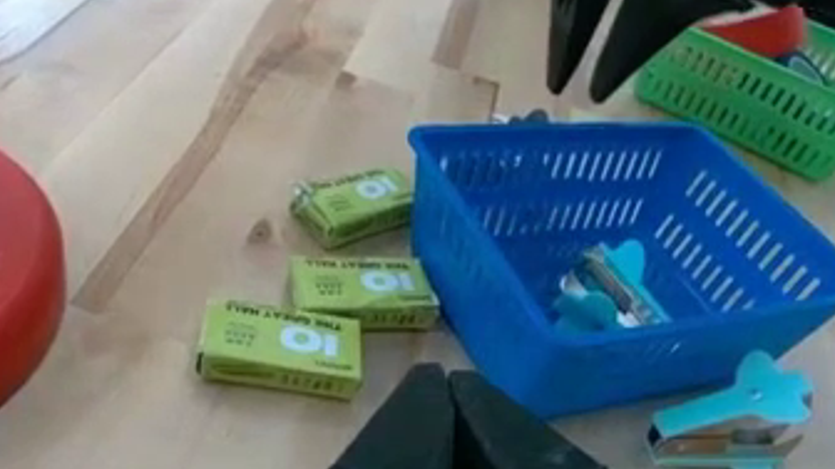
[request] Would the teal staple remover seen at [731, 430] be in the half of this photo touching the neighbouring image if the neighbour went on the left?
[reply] no
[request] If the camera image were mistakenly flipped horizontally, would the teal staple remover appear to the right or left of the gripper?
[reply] left
